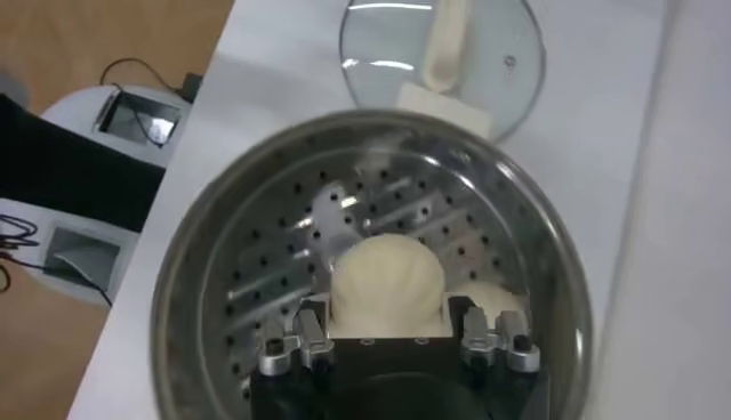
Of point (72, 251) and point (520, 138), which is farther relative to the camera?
point (72, 251)

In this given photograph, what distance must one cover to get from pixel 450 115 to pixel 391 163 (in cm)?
6.0

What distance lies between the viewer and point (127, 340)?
44.0cm

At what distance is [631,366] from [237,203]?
48.9 cm

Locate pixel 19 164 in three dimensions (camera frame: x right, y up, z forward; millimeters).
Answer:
(-580, 87, 619)

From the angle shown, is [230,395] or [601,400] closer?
[230,395]

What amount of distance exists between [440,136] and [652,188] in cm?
38.0

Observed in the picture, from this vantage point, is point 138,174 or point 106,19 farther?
point 106,19

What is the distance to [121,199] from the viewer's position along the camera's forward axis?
0.841 metres

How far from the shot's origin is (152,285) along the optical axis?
45.0 cm

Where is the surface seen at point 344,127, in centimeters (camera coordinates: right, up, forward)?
(-1.8, 6.5, 27.3)

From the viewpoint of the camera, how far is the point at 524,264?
0.305m

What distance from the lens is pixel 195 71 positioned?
1264mm

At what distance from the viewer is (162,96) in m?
1.018

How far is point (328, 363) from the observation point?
0.147m

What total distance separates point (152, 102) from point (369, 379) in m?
1.110

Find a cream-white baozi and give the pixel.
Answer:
(386, 283)

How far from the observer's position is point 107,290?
2.995 ft
